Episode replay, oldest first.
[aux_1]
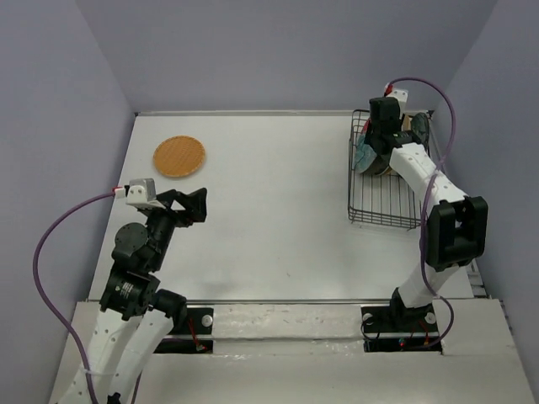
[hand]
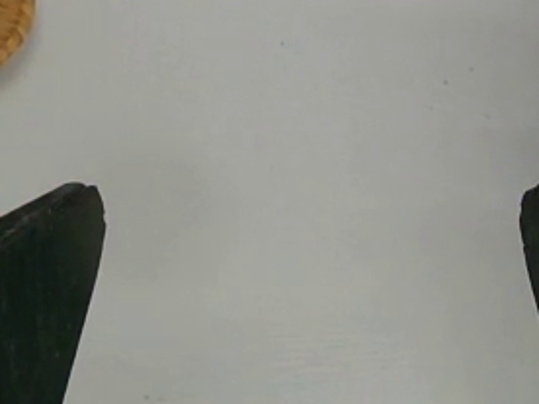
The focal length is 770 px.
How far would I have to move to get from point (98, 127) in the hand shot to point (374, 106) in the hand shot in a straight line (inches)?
8.1 in.

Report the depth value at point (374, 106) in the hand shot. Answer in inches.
22.6 in.

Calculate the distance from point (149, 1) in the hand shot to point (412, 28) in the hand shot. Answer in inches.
8.9 in.

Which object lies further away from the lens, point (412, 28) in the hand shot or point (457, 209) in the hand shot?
Point (412, 28) in the hand shot.

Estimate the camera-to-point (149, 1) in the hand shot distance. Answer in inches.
22.1 in.

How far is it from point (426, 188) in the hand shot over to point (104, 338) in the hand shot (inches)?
9.8 in.

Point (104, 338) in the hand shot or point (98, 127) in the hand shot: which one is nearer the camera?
Point (104, 338) in the hand shot.

